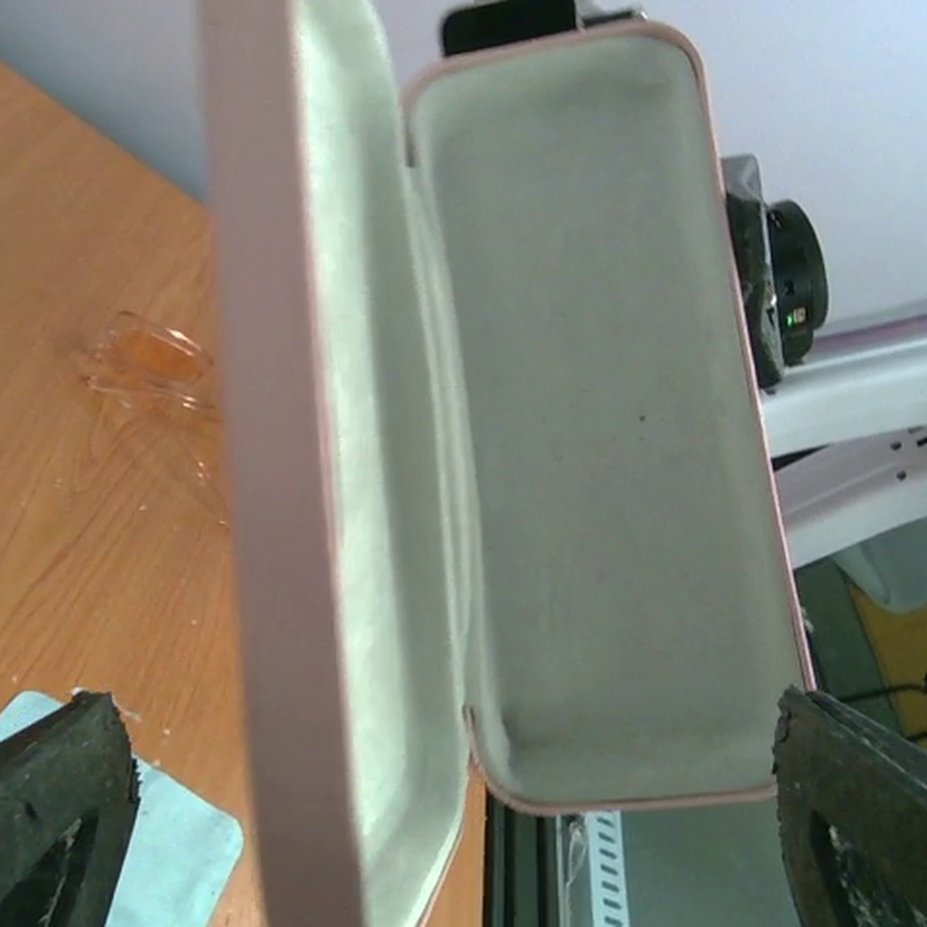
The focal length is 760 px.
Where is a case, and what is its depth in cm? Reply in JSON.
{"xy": [512, 561], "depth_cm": 15.4}
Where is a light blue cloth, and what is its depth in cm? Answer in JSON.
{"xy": [186, 844], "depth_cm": 36.0}
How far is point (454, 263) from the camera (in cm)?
16.3
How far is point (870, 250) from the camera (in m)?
0.660
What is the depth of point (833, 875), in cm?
8.2
